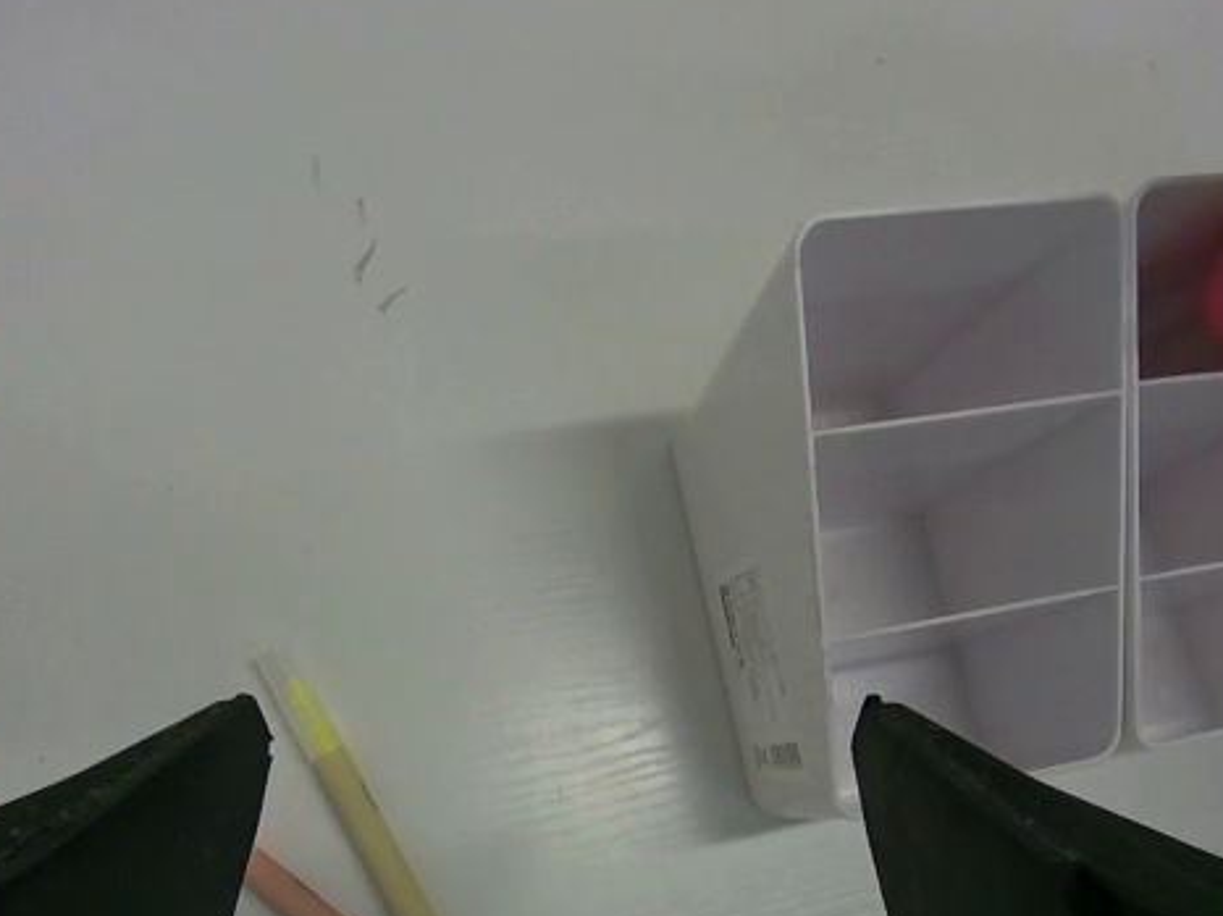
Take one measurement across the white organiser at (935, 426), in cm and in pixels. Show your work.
Actual span ≈ 15.7 cm
Edge pixels: (998, 206), (1117, 744)
Span in pixels = √((1117 − 998)² + (744 − 206)²) = 551 px
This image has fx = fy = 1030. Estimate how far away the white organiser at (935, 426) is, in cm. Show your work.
Distance from the camera = focal length × actual span / span in pixels = 1030 × 15.7 / 551 = 29.3 cm
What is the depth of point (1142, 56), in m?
0.461
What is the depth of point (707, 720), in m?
0.354
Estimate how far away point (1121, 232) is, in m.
0.269
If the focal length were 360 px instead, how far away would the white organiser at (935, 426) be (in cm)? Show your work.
Distance from the camera = focal length × actual span / span in pixels = 360 × 15.7 / 551 = 10.3 cm
